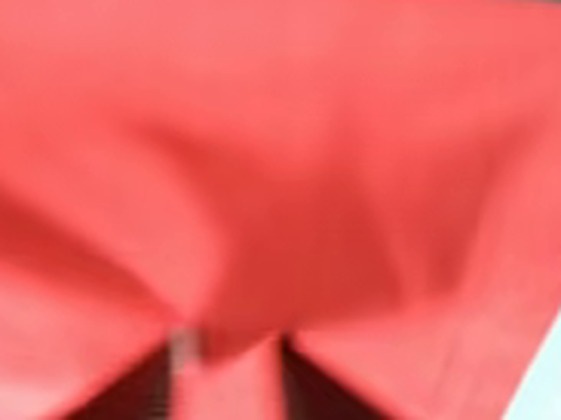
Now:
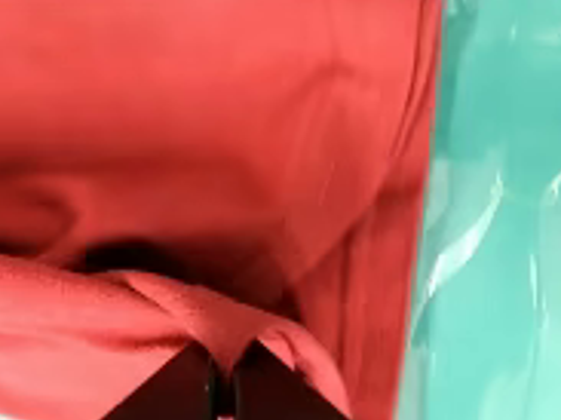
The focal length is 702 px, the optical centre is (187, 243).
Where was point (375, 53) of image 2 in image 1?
[501, 298]
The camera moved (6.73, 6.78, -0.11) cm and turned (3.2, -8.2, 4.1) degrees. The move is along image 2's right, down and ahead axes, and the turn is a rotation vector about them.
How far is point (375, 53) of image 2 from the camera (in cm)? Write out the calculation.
In image 1: (501, 298)
Lens distortion: small
With the camera's turn undone = (501, 298) rotated by (-3.2, 8.2, -4.1) degrees = (638, 315)
Shift in x = 638 − 375 = 263 px
Pixels from centre = 638 − 187 = 451 px
Depth = (focal length × move right − pixels from centre × move ahead) ÷ shift = (702 × 6.73 − 451 × (-0.11)) ÷ 263 = (4724.46 − (-49.61)) ÷ 263 = 4774.07 ÷ 263 = 18.2 cm
